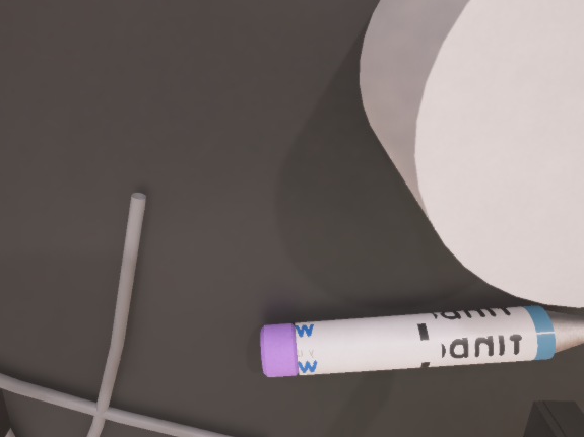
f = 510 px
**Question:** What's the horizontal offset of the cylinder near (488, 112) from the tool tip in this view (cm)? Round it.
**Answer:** About 3 centimeters right.

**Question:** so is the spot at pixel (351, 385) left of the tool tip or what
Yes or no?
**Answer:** No

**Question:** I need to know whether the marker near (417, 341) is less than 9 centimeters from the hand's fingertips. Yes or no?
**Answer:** Yes

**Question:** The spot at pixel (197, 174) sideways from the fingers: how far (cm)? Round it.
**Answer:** That's 2 centimeters left.

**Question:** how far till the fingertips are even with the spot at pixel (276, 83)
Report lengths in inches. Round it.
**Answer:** Approximately 2 inches.

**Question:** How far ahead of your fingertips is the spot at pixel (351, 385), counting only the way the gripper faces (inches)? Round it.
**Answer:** 2 inches along the approach axis.

